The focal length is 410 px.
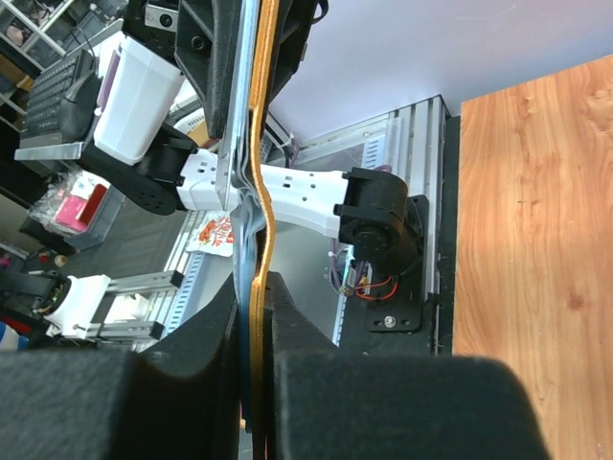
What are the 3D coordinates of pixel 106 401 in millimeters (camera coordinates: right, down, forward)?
(-16, 13, 31)

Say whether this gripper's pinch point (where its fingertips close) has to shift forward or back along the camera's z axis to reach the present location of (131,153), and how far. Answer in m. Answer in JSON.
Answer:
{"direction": "forward", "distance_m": 0.278}

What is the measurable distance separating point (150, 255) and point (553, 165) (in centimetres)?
251.1

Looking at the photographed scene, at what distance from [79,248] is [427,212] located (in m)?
3.510

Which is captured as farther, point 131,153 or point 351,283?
point 351,283

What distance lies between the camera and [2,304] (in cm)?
86.7

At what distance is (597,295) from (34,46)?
4439 mm

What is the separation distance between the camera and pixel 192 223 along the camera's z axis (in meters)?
0.905

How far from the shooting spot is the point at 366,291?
21.69 inches

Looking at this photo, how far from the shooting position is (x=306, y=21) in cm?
19.1

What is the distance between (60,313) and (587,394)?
0.926 m

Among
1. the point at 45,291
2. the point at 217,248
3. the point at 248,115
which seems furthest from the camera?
the point at 45,291

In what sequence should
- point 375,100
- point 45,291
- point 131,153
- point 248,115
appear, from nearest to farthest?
point 248,115 → point 131,153 → point 375,100 → point 45,291

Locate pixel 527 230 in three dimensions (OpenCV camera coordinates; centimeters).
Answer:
(24.8, 0.0, 48.3)

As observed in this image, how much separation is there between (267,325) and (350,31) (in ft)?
2.067

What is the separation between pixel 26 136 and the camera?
0.714 meters

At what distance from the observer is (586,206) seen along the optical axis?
0.463 meters

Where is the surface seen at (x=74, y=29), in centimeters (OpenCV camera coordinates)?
(-216.7, -187.3, 364.1)

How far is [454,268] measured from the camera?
0.517 meters

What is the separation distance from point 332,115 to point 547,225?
426mm

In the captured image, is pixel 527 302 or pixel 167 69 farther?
pixel 527 302

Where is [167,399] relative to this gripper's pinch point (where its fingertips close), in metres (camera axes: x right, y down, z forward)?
(0.003, -0.001, -0.105)

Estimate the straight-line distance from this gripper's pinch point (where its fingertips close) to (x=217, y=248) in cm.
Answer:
66.2

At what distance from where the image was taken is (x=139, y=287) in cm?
85.3

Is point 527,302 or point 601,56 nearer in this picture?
point 527,302

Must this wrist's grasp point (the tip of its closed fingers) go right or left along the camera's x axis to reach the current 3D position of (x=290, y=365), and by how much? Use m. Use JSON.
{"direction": "right", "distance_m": 0.016}

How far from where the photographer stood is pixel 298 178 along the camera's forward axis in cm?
46.4
